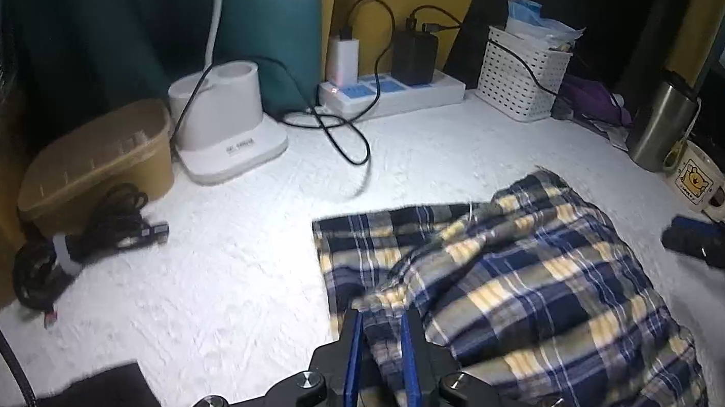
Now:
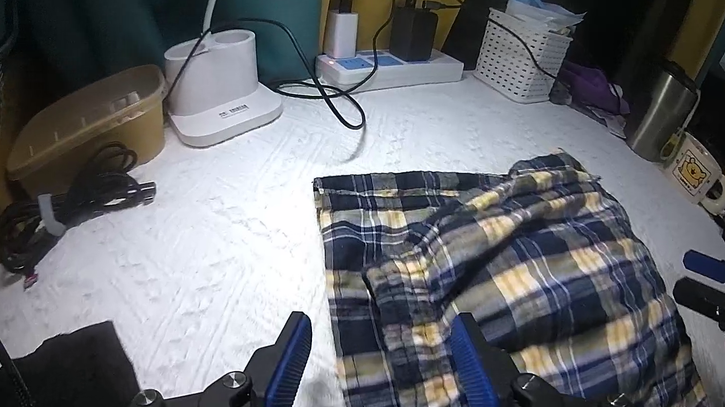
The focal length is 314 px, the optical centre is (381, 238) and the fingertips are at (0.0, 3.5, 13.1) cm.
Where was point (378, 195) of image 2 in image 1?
[374, 235]
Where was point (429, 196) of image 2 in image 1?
[423, 231]
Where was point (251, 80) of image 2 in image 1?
[256, 114]
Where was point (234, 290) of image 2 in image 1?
[252, 331]
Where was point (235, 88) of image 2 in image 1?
[241, 123]
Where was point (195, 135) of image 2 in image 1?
[203, 172]
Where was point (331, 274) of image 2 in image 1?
[336, 318]
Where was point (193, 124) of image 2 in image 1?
[201, 160]
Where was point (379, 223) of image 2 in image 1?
[377, 264]
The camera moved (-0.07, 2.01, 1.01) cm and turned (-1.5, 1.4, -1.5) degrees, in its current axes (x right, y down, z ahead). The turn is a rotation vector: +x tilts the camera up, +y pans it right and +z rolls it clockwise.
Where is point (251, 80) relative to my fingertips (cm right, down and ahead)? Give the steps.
In image 1: (256, 114)
Lens distortion: too large to triangulate
Estimated depth ≈ 26.2 cm
Right of the camera ≈ -12.8 cm
Down from the camera ≈ -15.6 cm
From the fingertips = (right, down, depth) − fingertips = (-12.8, -15.6, 26.2) − (0.0, 3.5, 13.1) = (-12.8, -19.1, 13.1) cm
Between the fingers? no
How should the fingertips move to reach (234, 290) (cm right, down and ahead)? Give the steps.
In image 1: (252, 331)
Lens distortion: too large to triangulate
Estimated depth ≈ 15.6 cm
Right of the camera ≈ -8.0 cm
Down from the camera ≈ 2.8 cm
From the fingertips = (right, down, depth) − fingertips = (-8.0, 2.8, 15.6) − (0.0, 3.5, 13.1) = (-8.0, -0.7, 2.5) cm
Between the fingers? no
